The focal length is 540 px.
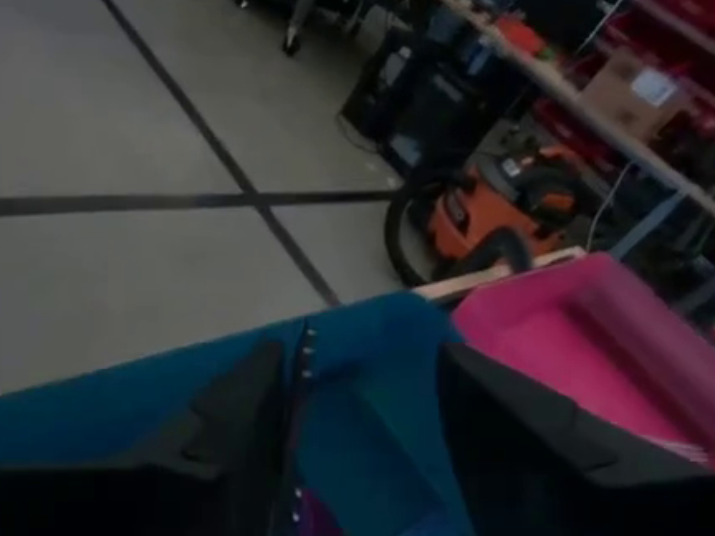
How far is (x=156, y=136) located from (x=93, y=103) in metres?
0.241

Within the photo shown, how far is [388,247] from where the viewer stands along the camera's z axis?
206.3 centimetres

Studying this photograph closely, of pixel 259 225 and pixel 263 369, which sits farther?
pixel 259 225

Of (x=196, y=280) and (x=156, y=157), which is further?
(x=156, y=157)

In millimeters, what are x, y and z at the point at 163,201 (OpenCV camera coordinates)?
(-617, -212, 1662)

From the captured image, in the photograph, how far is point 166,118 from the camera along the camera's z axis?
2013mm

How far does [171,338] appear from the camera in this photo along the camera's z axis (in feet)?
4.301

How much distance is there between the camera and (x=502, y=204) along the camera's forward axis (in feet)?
6.542

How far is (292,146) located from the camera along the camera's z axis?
93.53 inches

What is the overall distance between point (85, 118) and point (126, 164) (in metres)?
0.244

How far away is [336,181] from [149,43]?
1.059 m

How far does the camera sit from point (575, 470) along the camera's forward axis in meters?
0.062

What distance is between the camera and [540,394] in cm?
8.1

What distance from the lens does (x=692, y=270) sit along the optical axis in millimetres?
3023

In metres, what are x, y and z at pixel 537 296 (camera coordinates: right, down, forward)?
(0.138, 0.022, 0.422)

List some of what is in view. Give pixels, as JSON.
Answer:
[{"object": "thin fork shaft", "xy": [297, 435]}]

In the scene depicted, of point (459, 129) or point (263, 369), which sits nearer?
point (263, 369)

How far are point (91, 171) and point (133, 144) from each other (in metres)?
0.244
